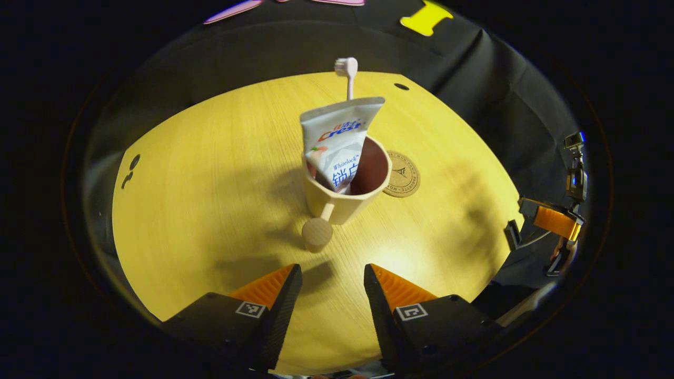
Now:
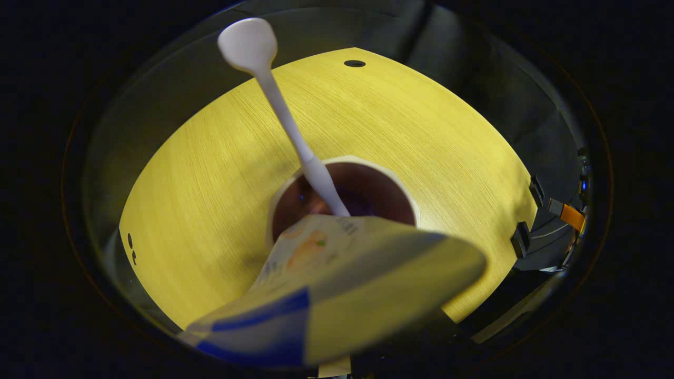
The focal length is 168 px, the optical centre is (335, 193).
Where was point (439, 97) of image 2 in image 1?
[457, 124]
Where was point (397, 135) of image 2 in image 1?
[429, 136]
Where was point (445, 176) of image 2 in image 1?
[457, 167]
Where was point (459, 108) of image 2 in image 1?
[470, 135]
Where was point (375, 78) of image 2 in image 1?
[417, 101]
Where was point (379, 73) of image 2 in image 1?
[419, 99]
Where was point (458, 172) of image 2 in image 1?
[465, 169]
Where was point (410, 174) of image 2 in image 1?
[436, 158]
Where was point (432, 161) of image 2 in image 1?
[449, 156]
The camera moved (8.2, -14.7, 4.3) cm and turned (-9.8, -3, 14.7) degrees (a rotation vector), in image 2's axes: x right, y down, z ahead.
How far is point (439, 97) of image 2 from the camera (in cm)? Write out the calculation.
Match in image 1: (457, 124)
Lens distortion: too large to triangulate
Depth by eye ≈ 26.6 cm
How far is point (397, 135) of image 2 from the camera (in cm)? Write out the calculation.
Match in image 1: (429, 136)
Lens distortion: too large to triangulate
Depth by eye ≈ 23.1 cm
